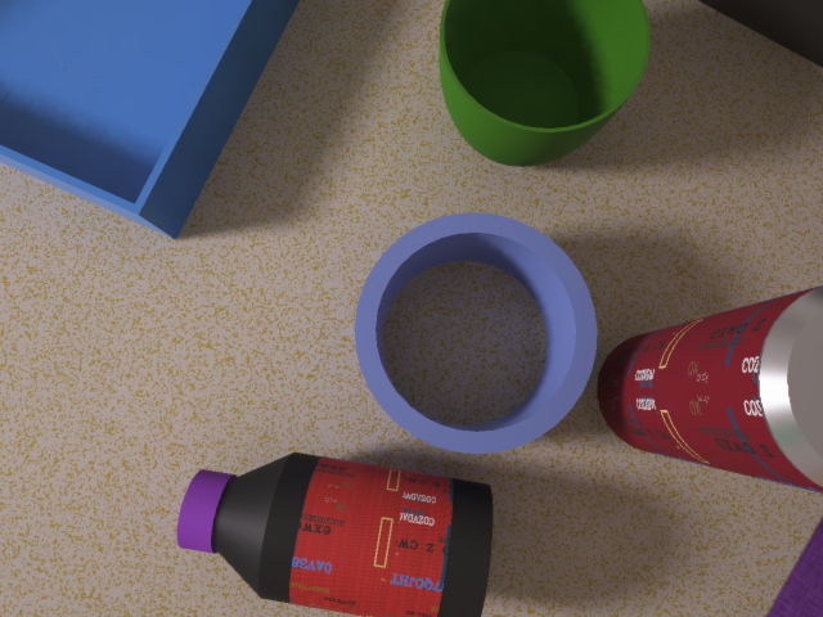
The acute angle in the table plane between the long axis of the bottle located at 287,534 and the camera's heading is 81 degrees.
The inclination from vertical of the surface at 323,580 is 66 degrees.
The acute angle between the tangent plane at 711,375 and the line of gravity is 0 degrees.
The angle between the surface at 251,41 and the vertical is 0 degrees.
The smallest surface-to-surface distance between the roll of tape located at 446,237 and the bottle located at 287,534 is 12 millimeters.
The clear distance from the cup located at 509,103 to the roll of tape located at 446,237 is 29 millimeters.
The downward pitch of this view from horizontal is 82 degrees.
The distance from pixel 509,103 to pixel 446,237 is 93 millimeters.
